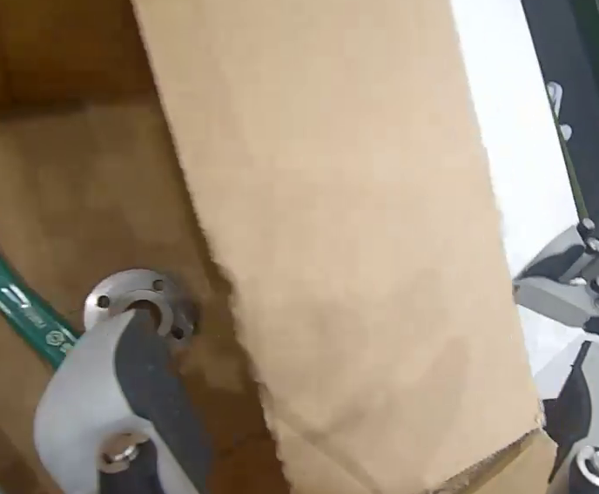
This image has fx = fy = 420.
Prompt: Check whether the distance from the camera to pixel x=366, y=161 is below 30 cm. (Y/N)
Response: Y

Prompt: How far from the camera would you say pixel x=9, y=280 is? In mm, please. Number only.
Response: 230

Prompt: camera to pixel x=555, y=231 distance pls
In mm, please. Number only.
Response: 464

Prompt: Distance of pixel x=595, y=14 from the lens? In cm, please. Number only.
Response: 92.9

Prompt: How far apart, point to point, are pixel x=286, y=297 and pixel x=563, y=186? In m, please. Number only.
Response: 0.472

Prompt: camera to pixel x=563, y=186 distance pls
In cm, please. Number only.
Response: 48.3

